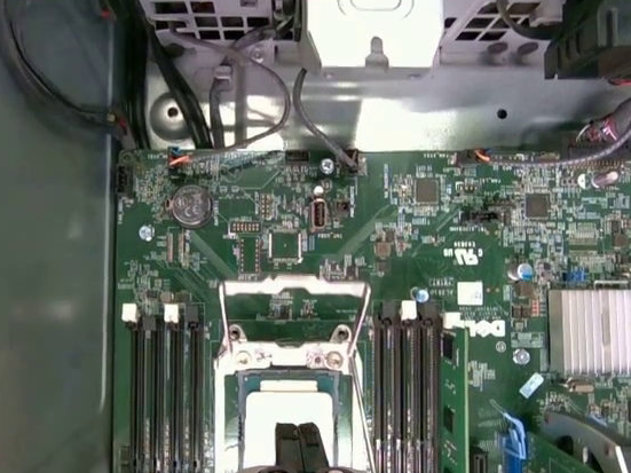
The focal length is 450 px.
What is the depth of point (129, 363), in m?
0.234
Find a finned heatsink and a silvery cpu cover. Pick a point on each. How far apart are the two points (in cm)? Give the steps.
Finned heatsink: pixel (591, 332), depth ≈ 22.3 cm
Silvery cpu cover: pixel (293, 359), depth ≈ 22.8 cm
Difference in the image plane ≈ 14.8 cm
Depth difference = 22.8 − 22.3 = 0.5 cm
Straight-line distance = √(difference in the image plane² + depth difference²) = √(14.8² + 0.5²) = 14.8 cm
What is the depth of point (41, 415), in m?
0.166
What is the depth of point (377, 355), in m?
0.230
